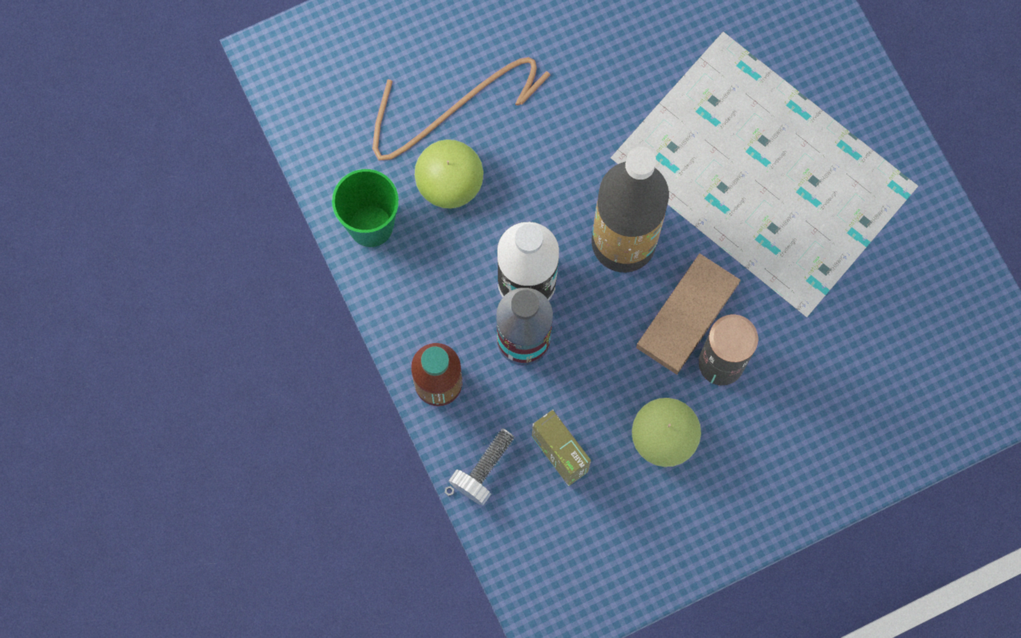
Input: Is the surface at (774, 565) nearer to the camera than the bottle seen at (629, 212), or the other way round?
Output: bottle seen at (629, 212)
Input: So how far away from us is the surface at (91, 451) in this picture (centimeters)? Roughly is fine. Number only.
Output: 321
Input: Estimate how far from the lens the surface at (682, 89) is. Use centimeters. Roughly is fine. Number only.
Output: 238
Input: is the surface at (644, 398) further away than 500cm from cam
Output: No.
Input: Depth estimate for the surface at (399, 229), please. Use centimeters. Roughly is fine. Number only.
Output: 233
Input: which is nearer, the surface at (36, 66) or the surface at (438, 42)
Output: surface at (438, 42)
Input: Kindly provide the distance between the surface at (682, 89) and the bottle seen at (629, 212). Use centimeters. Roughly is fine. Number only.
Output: 31
